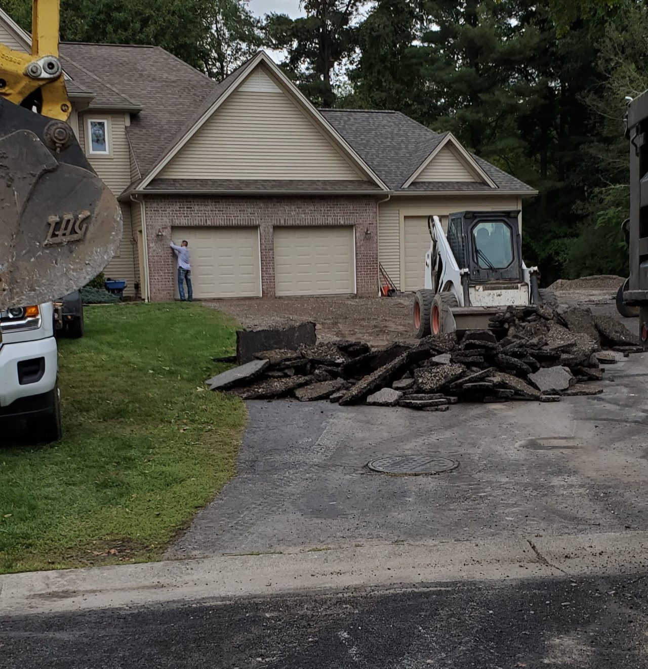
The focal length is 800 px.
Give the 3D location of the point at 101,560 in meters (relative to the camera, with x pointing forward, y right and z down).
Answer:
(5.04, -1.41, 1.43)

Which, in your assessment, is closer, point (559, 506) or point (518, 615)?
point (518, 615)

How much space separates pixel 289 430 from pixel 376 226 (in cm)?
1793

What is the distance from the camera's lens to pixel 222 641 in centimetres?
382

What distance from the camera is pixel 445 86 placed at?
43938 millimetres

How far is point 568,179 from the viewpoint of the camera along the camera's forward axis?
42.3 metres

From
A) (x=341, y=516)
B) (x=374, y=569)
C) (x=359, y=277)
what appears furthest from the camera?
(x=359, y=277)

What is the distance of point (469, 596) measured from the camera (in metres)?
4.29

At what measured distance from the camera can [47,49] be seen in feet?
17.0

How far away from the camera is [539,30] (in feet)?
138

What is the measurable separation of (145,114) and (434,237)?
1419cm

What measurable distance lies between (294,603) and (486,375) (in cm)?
667

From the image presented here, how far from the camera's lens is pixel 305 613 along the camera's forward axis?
414 centimetres

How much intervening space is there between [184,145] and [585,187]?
2563cm

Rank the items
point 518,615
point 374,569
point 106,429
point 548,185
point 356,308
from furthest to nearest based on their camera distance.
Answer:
1. point 548,185
2. point 356,308
3. point 106,429
4. point 374,569
5. point 518,615

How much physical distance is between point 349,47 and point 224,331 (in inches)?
1531

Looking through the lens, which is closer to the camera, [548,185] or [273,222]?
[273,222]

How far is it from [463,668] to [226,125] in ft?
73.8

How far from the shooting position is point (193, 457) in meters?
7.57

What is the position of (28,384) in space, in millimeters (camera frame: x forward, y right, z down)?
(6918, -2564, 433)

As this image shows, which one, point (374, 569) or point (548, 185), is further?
point (548, 185)

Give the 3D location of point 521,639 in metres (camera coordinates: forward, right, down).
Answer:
(3.75, 0.93, 1.44)

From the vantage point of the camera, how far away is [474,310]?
14219mm
